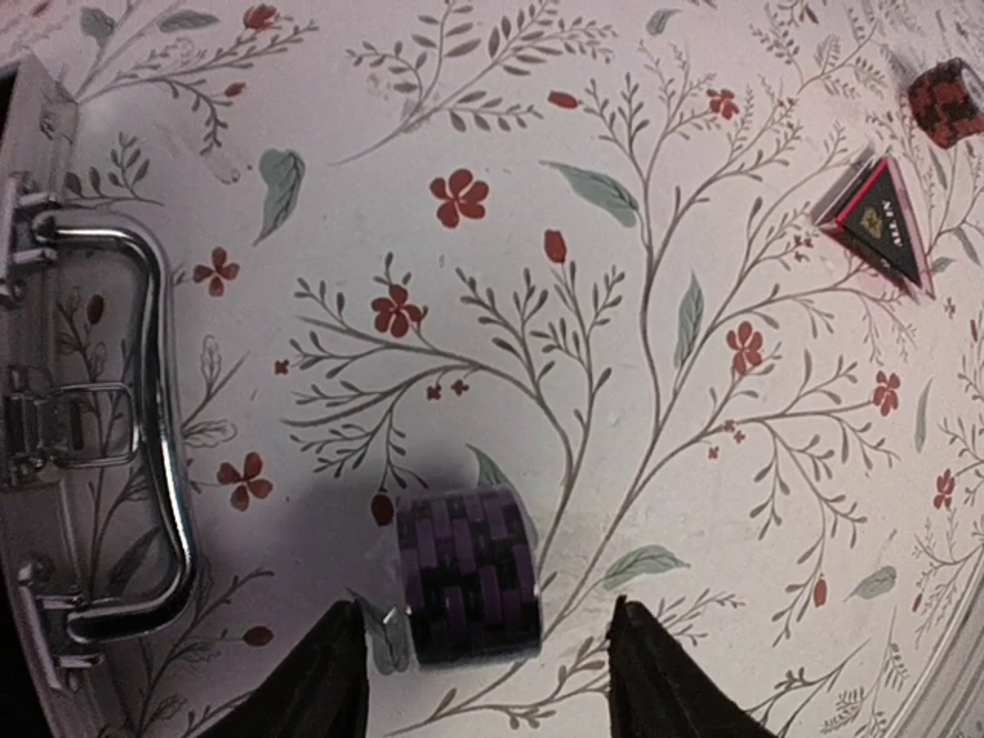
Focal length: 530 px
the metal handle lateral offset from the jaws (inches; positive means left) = 3
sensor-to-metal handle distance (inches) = 3
